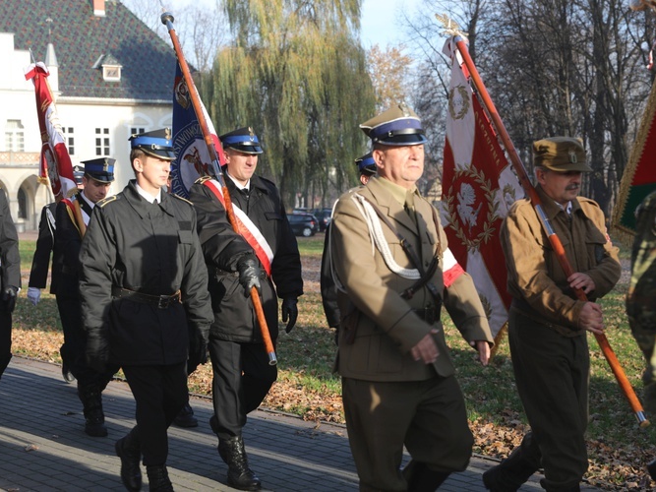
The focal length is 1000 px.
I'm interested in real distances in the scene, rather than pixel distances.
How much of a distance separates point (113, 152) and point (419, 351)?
65.7 metres

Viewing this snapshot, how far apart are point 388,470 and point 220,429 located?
213cm

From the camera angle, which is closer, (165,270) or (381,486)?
(381,486)

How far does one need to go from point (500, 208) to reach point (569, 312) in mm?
1567

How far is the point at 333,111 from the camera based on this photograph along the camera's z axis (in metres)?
41.1

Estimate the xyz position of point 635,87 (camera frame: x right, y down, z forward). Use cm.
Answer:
(1138, -587, 3704)

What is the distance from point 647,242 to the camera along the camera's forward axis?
368 cm

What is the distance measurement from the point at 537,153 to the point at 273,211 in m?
2.15

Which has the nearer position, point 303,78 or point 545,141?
point 545,141

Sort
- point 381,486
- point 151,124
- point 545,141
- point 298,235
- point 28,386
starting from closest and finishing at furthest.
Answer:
point 381,486 < point 545,141 < point 28,386 < point 298,235 < point 151,124

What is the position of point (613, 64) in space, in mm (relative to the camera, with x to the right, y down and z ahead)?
(10465, -6659, 36747)

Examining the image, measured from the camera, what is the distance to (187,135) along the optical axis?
26.8 ft

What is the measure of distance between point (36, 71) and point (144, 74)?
2383 inches

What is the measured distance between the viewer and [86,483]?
21.2 ft

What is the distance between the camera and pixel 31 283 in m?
9.36

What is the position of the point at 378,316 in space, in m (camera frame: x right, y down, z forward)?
(0.22, 0.31, 4.39)

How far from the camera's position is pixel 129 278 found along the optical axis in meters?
5.89

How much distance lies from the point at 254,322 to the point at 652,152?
8.79 feet

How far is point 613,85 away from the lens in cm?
3599

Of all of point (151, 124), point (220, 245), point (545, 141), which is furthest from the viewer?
point (151, 124)

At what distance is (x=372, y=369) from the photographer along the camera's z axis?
4.58 metres

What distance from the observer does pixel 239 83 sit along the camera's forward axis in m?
39.4
